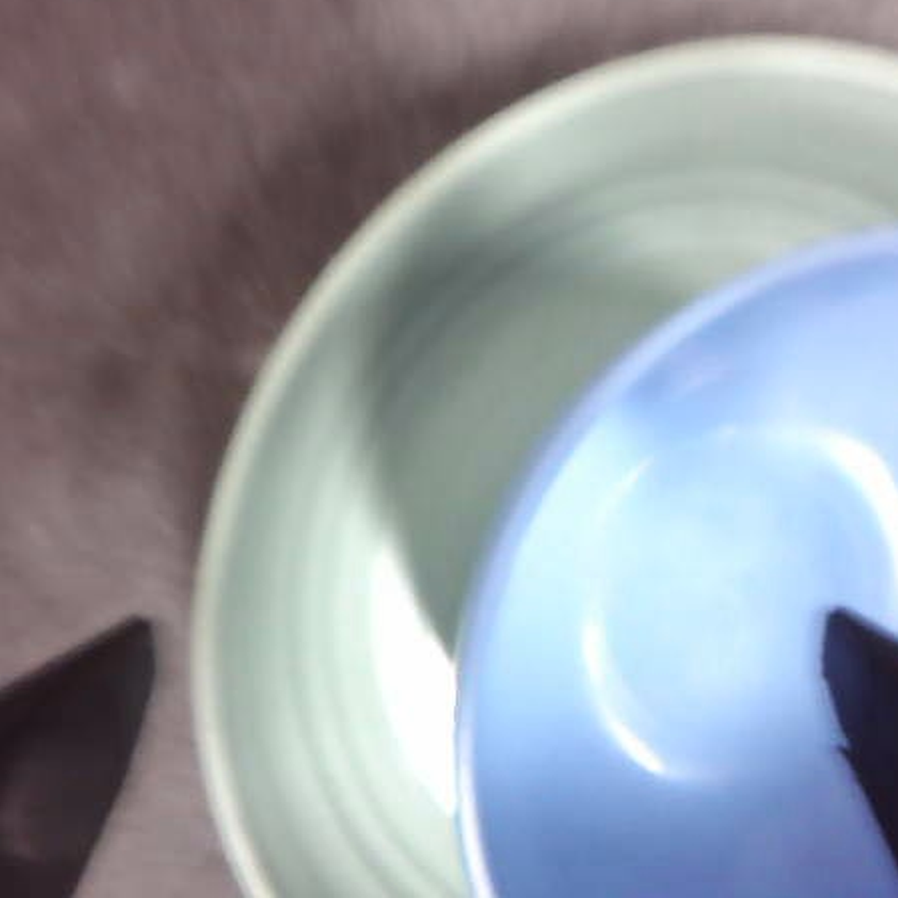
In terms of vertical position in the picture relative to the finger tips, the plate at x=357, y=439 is further up.
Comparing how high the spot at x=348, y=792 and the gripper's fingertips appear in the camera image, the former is lower.
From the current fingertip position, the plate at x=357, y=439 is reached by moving 25mm left, 12mm up and 42mm forward.
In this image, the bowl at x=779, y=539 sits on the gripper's right.
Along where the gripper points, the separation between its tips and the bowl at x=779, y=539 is 59mm.
